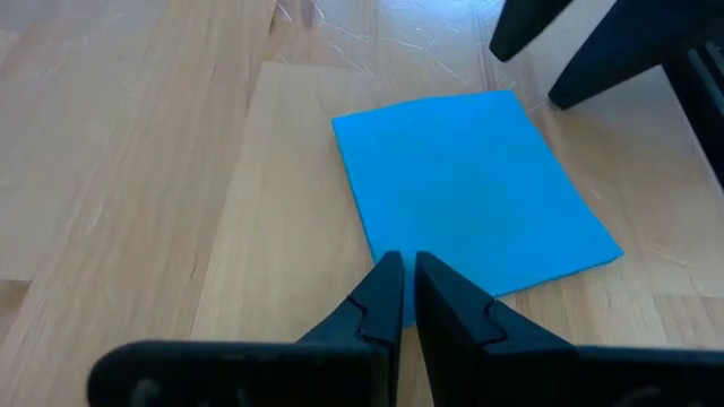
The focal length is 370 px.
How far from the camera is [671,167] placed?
5.05 inches

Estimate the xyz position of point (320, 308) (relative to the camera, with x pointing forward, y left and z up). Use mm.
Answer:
(96, 12, -26)

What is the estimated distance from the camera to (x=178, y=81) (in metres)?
0.13

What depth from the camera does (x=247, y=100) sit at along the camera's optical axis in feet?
0.41

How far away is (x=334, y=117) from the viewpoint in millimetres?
125

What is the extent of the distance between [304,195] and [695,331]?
118 mm

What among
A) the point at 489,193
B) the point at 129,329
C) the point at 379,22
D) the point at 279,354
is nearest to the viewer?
the point at 279,354

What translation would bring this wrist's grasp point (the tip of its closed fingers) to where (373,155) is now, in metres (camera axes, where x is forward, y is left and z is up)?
(0.004, 0.007, 0.035)

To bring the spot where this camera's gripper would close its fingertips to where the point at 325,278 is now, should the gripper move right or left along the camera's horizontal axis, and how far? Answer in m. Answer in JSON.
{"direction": "left", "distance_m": 0.021}

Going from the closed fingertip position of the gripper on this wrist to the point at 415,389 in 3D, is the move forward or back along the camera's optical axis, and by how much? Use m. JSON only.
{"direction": "back", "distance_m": 0.020}

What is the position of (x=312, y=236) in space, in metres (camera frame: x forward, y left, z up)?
(0.105, 0.015, -0.008)

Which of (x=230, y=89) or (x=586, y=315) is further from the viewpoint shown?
(x=230, y=89)

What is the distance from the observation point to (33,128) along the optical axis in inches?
4.44

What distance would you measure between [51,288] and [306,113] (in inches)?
3.39

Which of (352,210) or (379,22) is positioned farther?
(379,22)

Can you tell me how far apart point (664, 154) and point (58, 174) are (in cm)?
20.0

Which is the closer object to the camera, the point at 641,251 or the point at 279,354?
the point at 279,354

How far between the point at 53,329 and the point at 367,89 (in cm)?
11.4

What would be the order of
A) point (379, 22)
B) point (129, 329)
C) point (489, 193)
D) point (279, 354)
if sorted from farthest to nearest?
point (379, 22), point (489, 193), point (129, 329), point (279, 354)

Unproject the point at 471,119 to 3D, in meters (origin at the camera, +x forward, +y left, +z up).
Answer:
(0.122, -0.035, 0.029)

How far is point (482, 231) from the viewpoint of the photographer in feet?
0.34

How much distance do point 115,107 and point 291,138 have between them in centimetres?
5.9

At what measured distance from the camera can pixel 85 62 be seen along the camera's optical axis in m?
0.13

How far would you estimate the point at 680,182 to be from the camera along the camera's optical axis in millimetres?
126

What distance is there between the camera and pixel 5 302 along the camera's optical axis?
0.296 ft

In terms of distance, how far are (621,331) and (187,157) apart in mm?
136

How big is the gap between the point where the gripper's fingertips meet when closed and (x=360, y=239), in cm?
1.6
